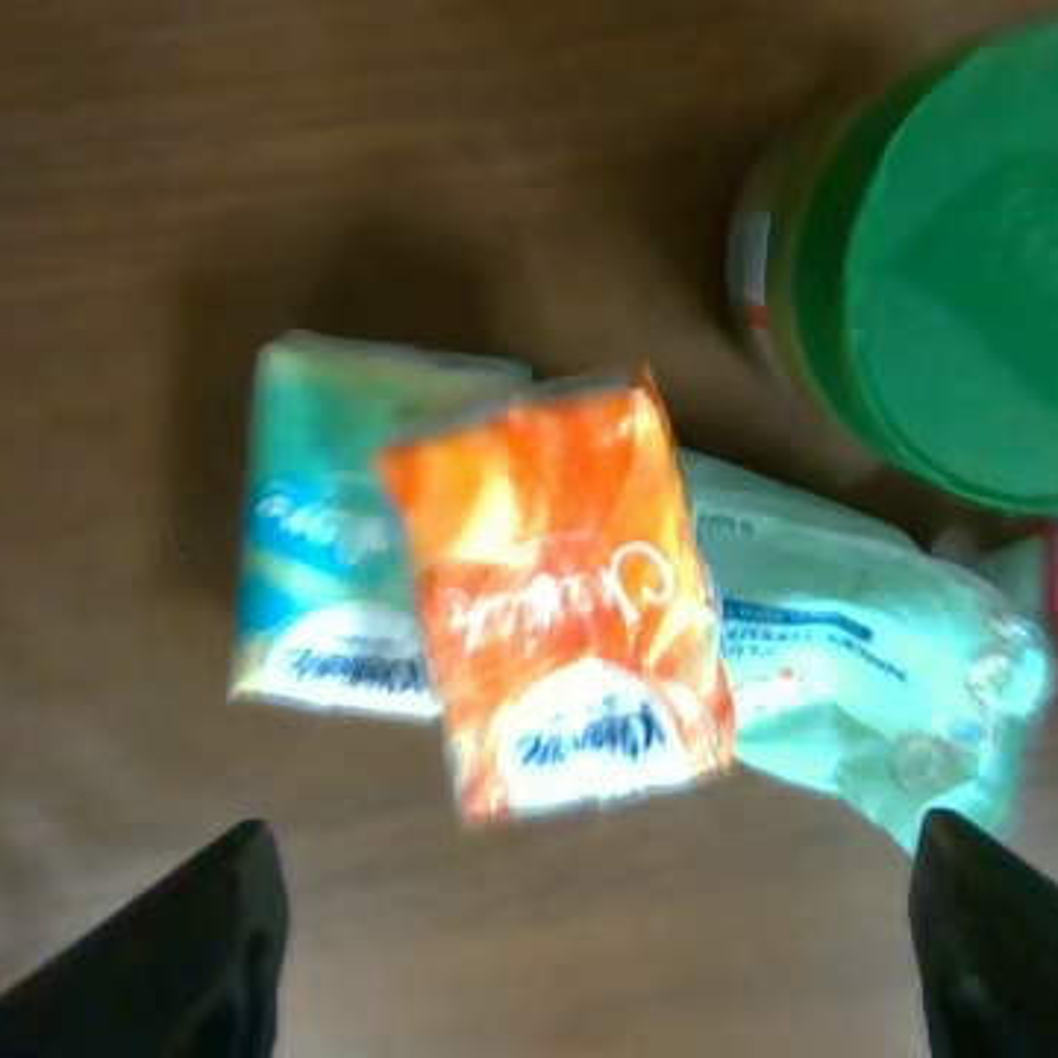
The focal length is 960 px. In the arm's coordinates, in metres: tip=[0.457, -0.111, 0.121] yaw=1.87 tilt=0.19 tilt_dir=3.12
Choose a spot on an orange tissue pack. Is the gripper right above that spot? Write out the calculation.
Orange tissue pack: at (539, 495)
Going straight down, the gripper lands at: (574, 598)
Gap right in the picture ≈ -0.006 m
Gap up in the picture ≈ 0.019 m
Picture right, in the arm's axes = (cos(yaw), sin(yaw)) = (cos(1.87), sin(1.87)) = (-0.295, 0.956)
Picture up, in the arm's axes = (-sin(yaw), cos(yaw)) = (-0.956, -0.295)
Move = gap right × picture right + gap up × picture up = -0.006 × (-0.295, 0.956) + 0.019 × (-0.956, -0.295) = (-0.016, -0.011) m
Goal = tip + move = (0.457, -0.111) + (-0.016, -0.011) = (0.441, -0.122) m
Length of the move = √((-0.016)² + (-0.011)²) = 0.019 m
Lined up (within 0.02 m)? 0.019 < 0.02, so yes
